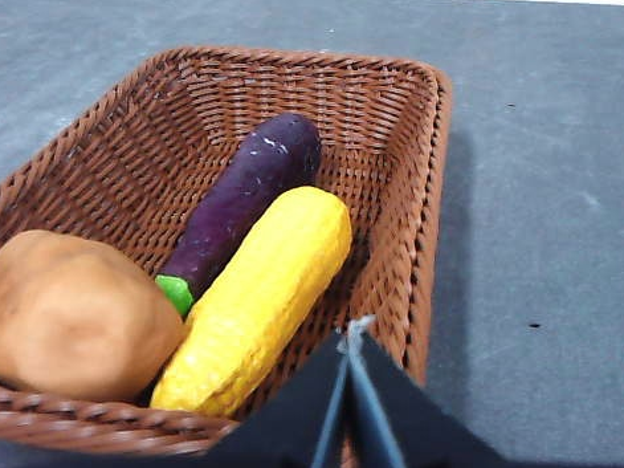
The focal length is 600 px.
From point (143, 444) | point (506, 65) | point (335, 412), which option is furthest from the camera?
point (506, 65)

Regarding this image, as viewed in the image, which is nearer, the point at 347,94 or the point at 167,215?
the point at 167,215

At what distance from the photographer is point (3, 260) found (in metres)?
0.221

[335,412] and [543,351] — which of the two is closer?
[335,412]

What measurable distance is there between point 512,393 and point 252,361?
0.380ft

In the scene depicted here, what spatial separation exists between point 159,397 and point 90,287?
43 millimetres

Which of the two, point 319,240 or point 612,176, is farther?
point 612,176

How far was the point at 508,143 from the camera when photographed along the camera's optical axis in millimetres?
418

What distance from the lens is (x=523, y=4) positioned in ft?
2.164

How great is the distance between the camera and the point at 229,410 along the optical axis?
21.1cm

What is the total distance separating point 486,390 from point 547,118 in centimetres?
26.7

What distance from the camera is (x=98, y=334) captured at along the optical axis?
0.193 metres

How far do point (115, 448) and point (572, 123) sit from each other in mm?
391

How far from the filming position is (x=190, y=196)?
0.358m

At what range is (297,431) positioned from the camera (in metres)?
0.086

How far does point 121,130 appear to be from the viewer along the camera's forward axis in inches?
13.35

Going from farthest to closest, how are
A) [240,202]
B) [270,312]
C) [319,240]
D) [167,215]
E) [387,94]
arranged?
[387,94] → [167,215] → [240,202] → [319,240] → [270,312]

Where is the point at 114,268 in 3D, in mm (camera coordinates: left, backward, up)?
(66, -207, -12)

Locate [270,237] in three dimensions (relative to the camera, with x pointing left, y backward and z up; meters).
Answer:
(0.017, -0.255, -0.002)

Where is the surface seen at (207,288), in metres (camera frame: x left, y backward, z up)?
(0.044, -0.259, -0.023)

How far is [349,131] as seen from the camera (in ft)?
1.283

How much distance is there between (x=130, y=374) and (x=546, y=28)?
0.562 m

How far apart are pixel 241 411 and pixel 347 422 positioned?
0.128 m
